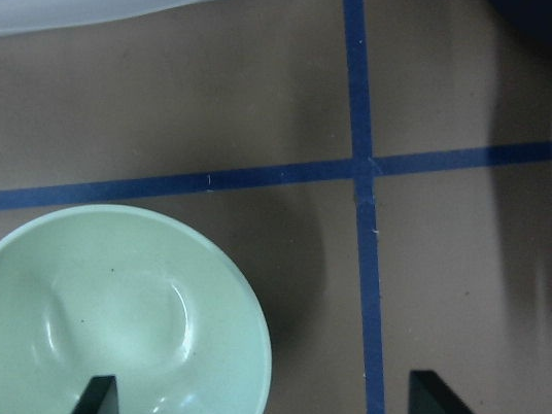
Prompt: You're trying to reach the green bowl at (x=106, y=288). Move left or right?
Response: Left

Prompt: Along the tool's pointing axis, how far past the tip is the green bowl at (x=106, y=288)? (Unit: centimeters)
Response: ~8.9 cm

